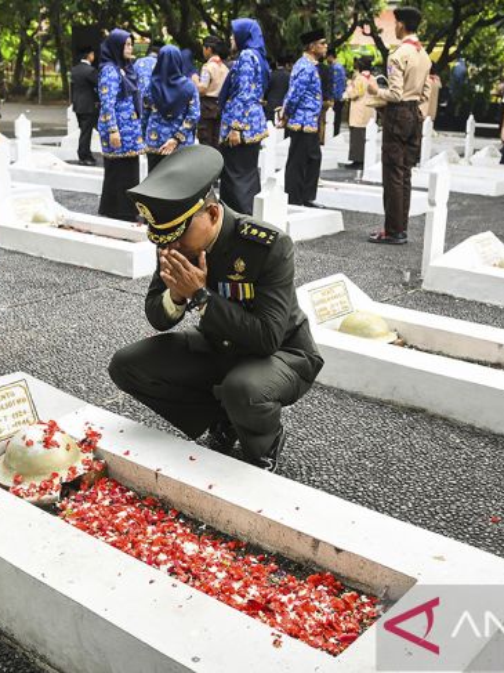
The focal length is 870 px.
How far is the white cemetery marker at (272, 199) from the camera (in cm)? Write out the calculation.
Edge pixels: (278, 173), (280, 230)
Physical size parallel to the image plane: about 32.0 cm
Size in the image = sqrt((280 - 278)^2 + (230 - 173)^2) = 57 px
Distance from the camera = focal length * physical size / size in the image = 870 * 32.0 / 57 = 488.4 cm
